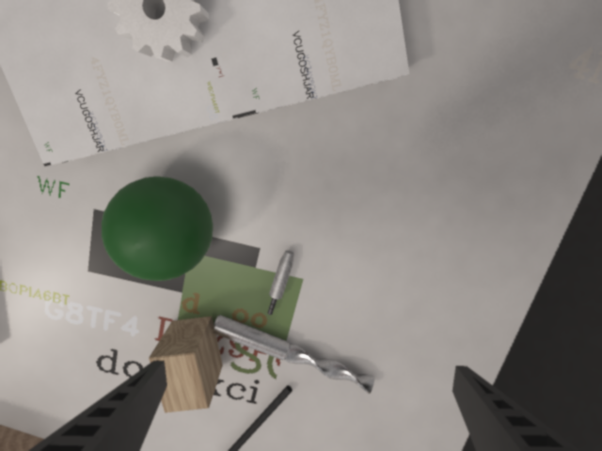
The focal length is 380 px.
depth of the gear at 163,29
Approximately 17.4 cm.
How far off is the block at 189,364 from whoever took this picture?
21.6 cm.
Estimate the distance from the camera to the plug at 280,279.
It's about 23.6 cm away.
